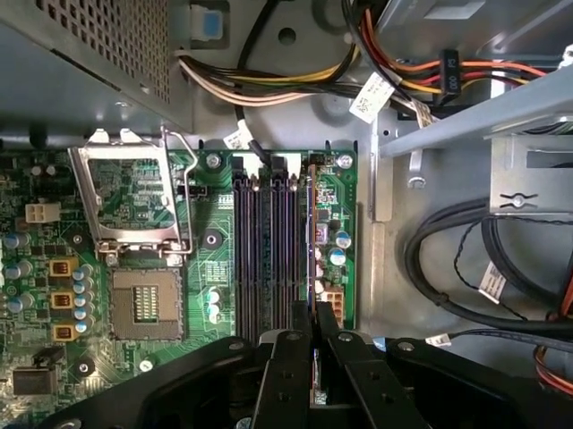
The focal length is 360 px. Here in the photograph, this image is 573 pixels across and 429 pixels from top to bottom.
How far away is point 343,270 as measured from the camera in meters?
0.198

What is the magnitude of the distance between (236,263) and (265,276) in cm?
1.7

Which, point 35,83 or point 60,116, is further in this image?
point 60,116

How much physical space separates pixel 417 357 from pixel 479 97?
158 mm

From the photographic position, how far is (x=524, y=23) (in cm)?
14.4

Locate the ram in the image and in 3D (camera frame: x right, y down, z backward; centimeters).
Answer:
[312, 259], at (1.4, 2.2, -19.0)

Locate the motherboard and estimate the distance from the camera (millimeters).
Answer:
(336, 191), 196 millimeters

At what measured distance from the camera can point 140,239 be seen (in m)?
0.190

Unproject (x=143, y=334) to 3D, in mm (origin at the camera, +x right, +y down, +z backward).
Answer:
(-81, 66, -198)

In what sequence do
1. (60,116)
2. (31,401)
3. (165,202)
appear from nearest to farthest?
1. (60,116)
2. (165,202)
3. (31,401)

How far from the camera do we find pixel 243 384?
106 millimetres

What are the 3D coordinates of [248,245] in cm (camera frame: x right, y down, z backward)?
(-2.1, 1.4, -19.2)

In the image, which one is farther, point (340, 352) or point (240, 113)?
point (240, 113)

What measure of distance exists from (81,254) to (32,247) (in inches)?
1.06

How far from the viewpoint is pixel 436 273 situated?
0.706 ft

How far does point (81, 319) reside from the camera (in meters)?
0.195

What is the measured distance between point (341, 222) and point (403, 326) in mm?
79

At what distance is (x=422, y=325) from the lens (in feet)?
0.713

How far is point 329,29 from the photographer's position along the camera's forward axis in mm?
198
